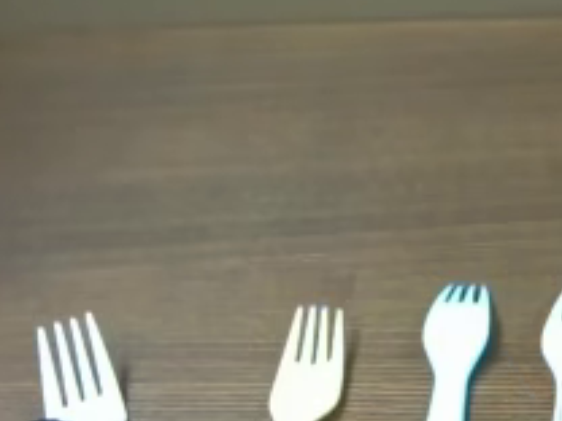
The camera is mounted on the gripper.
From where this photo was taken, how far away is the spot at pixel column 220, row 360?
Its depth is about 369 millimeters.

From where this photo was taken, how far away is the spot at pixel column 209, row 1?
Its depth is about 652 millimeters.

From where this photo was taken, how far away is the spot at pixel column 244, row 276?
Its depth is about 411 millimeters.

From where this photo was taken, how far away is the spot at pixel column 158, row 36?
Its depth is about 657 millimeters.

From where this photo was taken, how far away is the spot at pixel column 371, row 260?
Its depth is about 402 millimeters.

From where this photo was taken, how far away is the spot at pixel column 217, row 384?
Its depth is about 358 millimeters.

